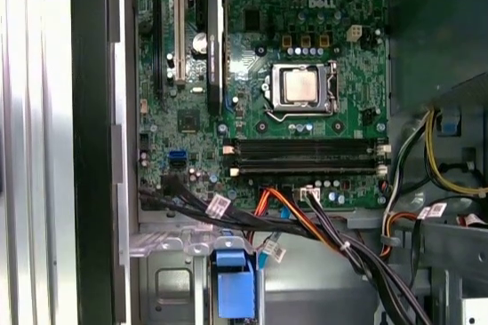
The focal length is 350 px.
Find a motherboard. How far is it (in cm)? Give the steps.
Pixel: (263, 80)
Endpoints: (140, 98), (387, 98)
Apparent size = 387 − 140 = 247 px
Physical size ≈ 24.3 cm
Distance from the camera = focal length × physical size ÷ apparent size = 350 × 24.3 ÷ 247 = 34.4 cm
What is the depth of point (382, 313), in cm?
30.6
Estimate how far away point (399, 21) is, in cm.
33.6
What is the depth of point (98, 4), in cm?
18.1
